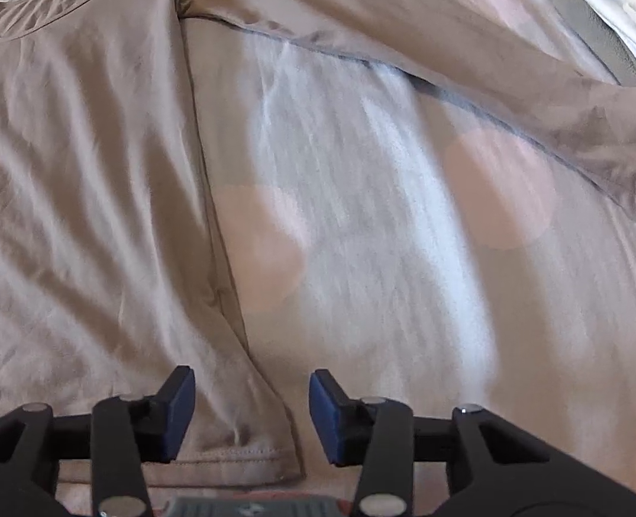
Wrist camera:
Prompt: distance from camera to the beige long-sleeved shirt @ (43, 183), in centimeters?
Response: 26.8

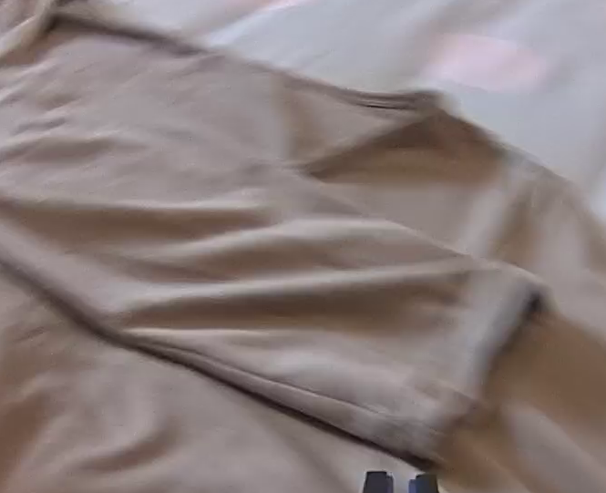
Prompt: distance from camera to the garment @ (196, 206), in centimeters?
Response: 26.9

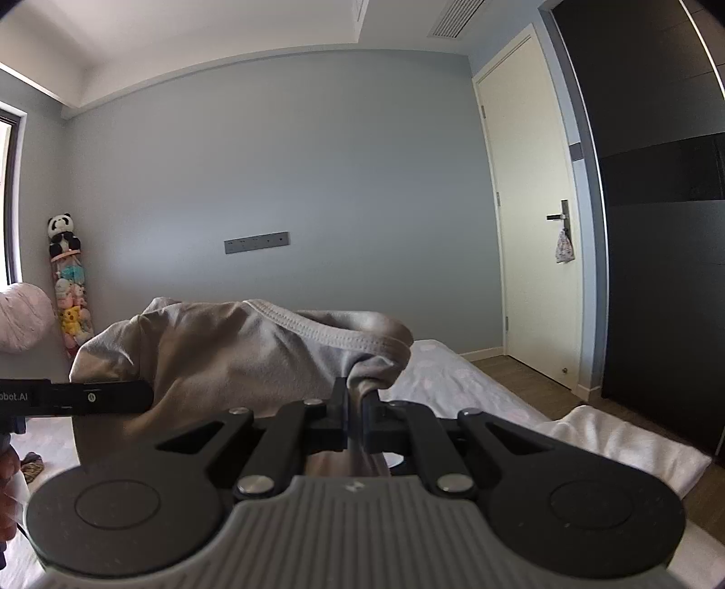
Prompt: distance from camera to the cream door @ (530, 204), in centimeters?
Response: 187.9

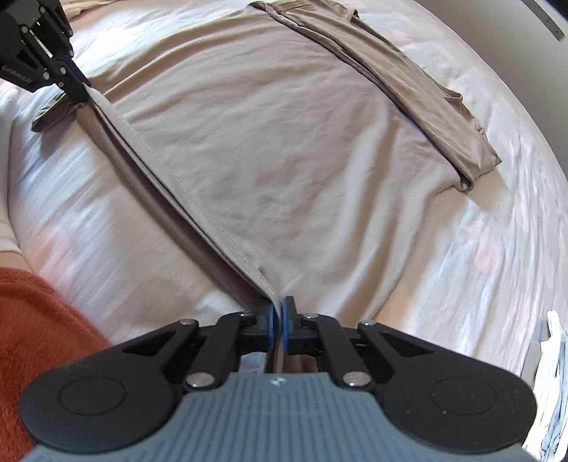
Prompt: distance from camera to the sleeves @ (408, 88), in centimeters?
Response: 30.6

